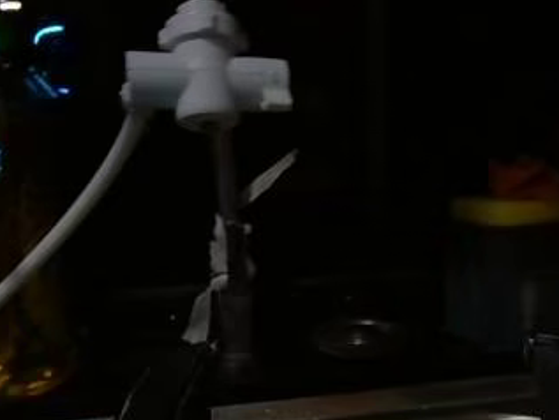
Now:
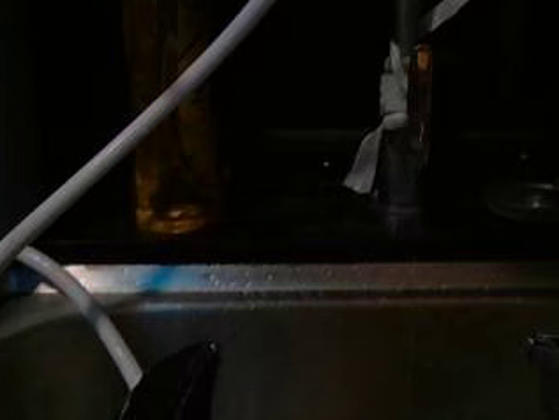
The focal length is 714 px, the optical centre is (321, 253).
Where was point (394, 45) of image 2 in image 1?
[218, 216]
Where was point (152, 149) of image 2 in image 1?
[3, 321]
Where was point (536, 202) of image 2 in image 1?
[358, 339]
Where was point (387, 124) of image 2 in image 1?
[214, 285]
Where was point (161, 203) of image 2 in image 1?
[16, 368]
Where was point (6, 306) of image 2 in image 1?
out of view
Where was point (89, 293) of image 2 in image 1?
out of view
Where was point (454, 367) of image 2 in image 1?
out of view
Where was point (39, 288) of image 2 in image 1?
out of view
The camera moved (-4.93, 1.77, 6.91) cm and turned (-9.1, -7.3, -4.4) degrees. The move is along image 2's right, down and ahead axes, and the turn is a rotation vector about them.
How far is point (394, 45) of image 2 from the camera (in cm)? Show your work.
In image 1: (218, 216)
Lens distortion: small
Without the rotation = (218, 216) rotated by (9.1, 7.3, 4.4) degrees = (316, 97)
Parallax in x = 316 - 394 = -78 px
Pixels from centre = 316 - 321 = -5 px
Depth = (focal length * move right - pixels from centre * move ahead) / parallax = (714 * (-4.93) - (-5) * 6.91) / (-78) = (-3520.02 - (-34.55)) / (-78) = -3485.47 / (-78) = 44.7 cm
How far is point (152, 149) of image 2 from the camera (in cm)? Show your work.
In image 1: (3, 321)
Lens distortion: small
Without the rotation = (3, 321) rotated by (9.1, 7.3, 4.4) degrees = (107, 187)
Parallax in x = 107 - 152 = -45 px
Pixels from centre = 107 - 321 = -214 px
Depth = (focal length * move right - pixels from centre * move ahead) / parallax = (714 * (-4.93) - (-214) * 6.91) / (-45) = (-3520.02 - (-1478.74)) / (-45) = -2041.28 / (-45) = 45.4 cm
